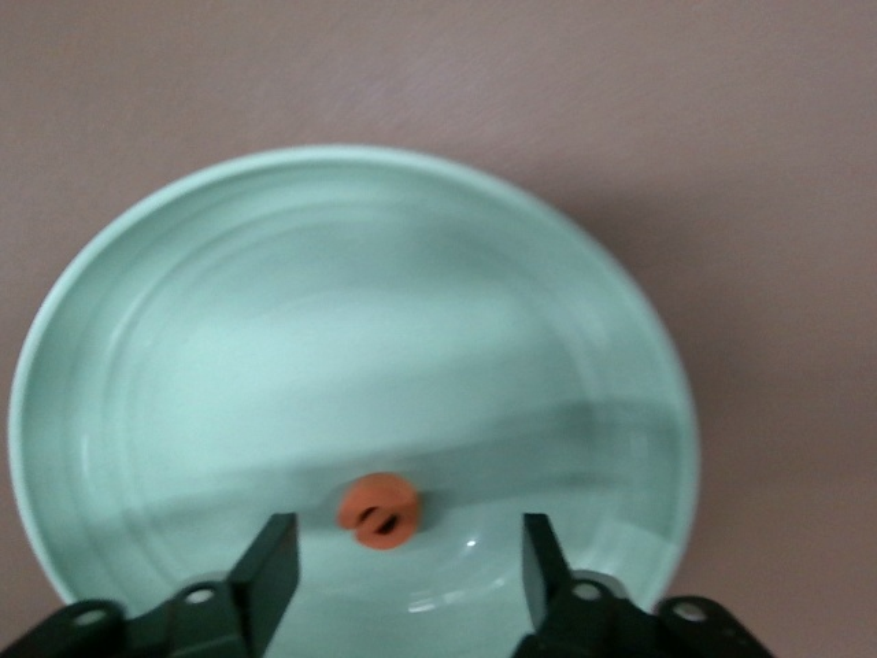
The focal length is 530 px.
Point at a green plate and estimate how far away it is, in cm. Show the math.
Position in the image: (274, 302)
Opposite edges: (10, 402), (691, 402)
Size in pixels = 691 - 10 = 681 px
Actual size ≈ 18.5 cm
Distance = focal length · actual size / size in pixels = 530 · 18.5 / 681 = 14.4 cm
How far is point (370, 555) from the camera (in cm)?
18.3
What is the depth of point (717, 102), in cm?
14.8
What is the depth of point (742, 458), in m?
0.180
